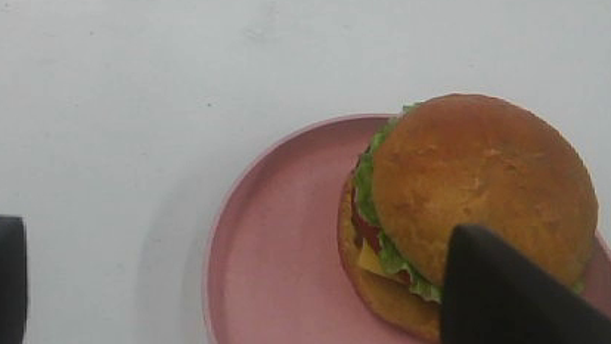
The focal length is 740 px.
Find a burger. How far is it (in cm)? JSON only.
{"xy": [477, 192], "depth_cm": 28.8}
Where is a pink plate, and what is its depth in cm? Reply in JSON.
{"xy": [273, 307], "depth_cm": 36.2}
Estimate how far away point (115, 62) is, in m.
0.481
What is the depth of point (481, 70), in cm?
49.2
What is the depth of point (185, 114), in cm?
45.3
